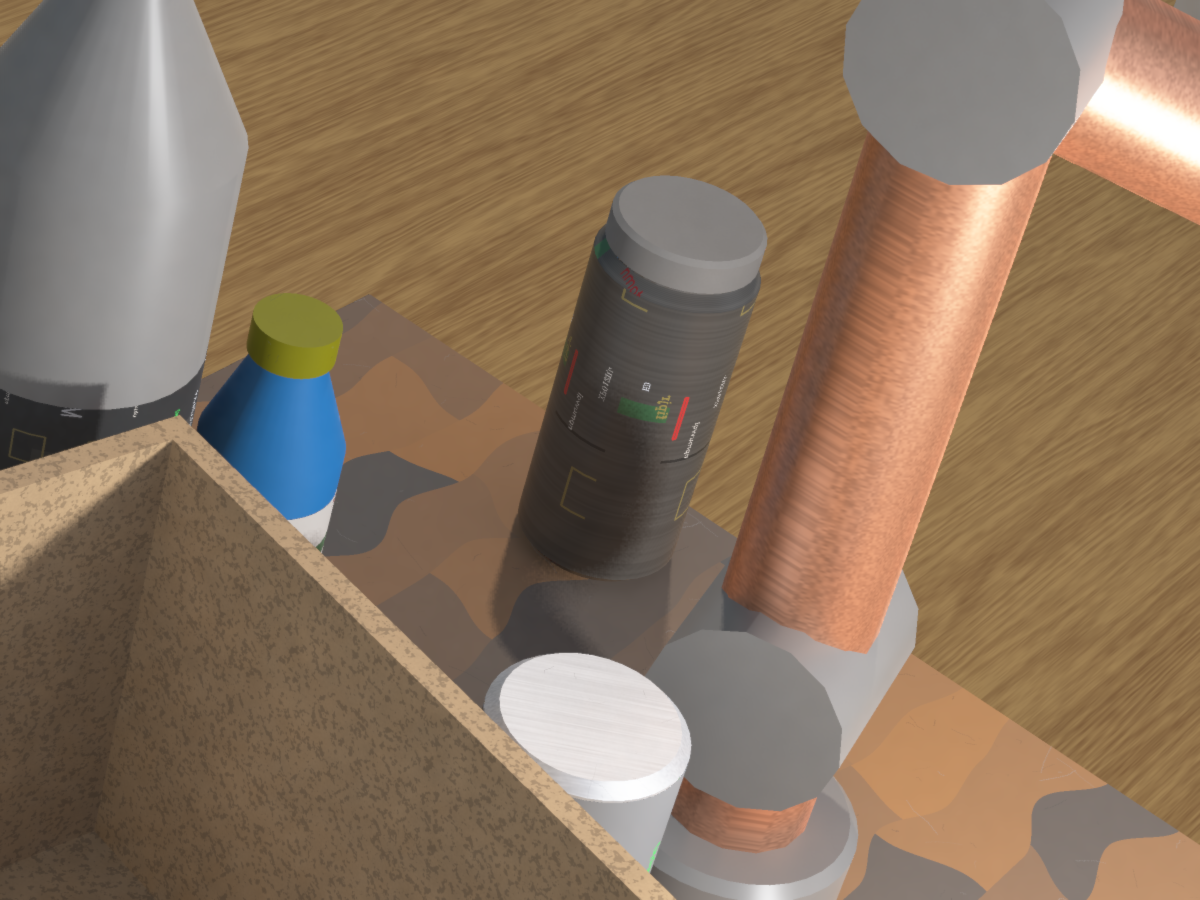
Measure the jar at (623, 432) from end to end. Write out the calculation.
Actual size ≈ 16.1 cm
Opposite edges: (578, 575), (703, 182)
Apparent size = sqrt((703 - 578)^2 + (575 - 182)^2) = 412 px
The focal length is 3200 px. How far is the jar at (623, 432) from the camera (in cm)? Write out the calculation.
Depth = focal length * actual size / apparent size = 3200 * 16.1 / 412 = 125.0 cm
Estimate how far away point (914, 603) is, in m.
1.084
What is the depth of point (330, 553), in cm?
121.7
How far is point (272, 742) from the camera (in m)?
0.974
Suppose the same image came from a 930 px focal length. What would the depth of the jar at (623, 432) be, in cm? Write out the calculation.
Depth = focal length * actual size / apparent size = 930 * 16.1 / 412 = 36.3 cm
